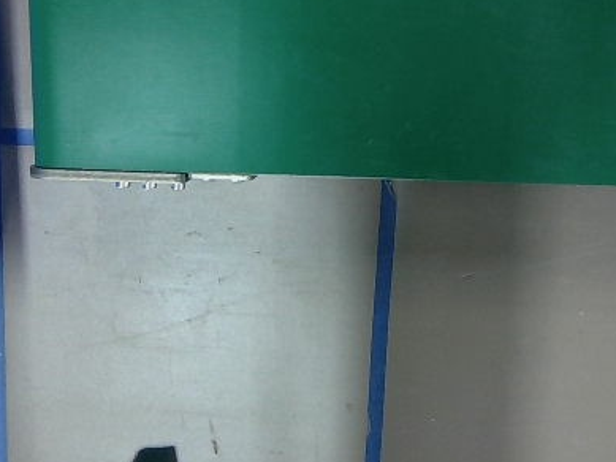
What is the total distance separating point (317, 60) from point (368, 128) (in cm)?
4.2

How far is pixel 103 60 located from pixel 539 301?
0.29 m

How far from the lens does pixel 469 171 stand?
36.9 centimetres

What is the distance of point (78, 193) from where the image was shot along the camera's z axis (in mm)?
454

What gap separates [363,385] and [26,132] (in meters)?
0.26

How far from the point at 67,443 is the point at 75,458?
0.01 metres

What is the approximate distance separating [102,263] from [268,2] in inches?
7.81

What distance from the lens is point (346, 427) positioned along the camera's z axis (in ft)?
1.56

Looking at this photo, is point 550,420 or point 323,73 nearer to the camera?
point 323,73

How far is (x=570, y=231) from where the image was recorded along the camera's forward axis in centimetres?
44.4

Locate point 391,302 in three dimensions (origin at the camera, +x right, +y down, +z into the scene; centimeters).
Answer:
(5.2, 4.5, 45.8)

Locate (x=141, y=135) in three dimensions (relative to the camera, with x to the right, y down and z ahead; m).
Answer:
(-0.084, -0.049, 0.375)

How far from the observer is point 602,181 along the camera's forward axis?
366 millimetres

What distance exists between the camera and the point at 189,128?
37.3 centimetres

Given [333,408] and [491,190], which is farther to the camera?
[333,408]

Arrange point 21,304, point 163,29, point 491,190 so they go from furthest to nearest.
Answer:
1. point 21,304
2. point 491,190
3. point 163,29

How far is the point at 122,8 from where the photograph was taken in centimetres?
36.4

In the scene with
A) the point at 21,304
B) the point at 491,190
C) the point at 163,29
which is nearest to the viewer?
the point at 163,29

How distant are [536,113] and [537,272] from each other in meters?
0.13

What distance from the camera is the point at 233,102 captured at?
370 millimetres

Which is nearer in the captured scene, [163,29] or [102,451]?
[163,29]

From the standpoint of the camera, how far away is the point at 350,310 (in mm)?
461

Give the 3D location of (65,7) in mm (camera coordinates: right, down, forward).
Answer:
(-119, -111, 365)
